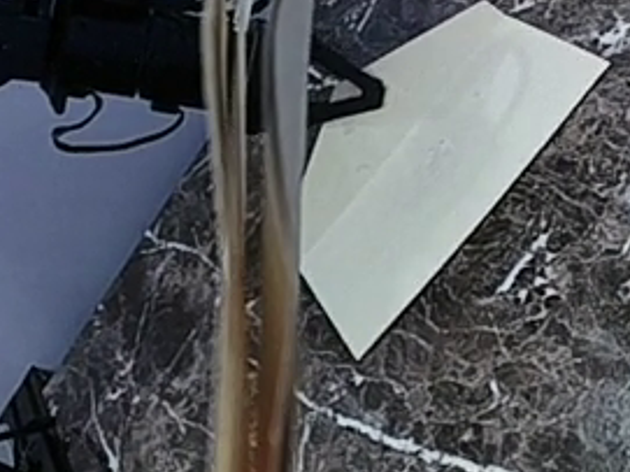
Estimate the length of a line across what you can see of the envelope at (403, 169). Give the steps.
Actual size ≈ 22.0 cm
Edge pixels: (308, 285), (524, 23)
Apparent size = √((524 - 308)² + (285 - 23)²) = 340 px
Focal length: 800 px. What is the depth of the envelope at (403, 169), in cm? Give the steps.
Distance = focal length × actual size / apparent size = 800 × 22.0 / 340 = 51.8 cm
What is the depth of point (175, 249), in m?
0.690
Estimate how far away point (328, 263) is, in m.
0.510
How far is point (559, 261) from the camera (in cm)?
36.9
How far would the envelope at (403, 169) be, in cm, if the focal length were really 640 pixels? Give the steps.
Distance = focal length × actual size / apparent size = 640 × 22.0 / 340 = 41.4 cm
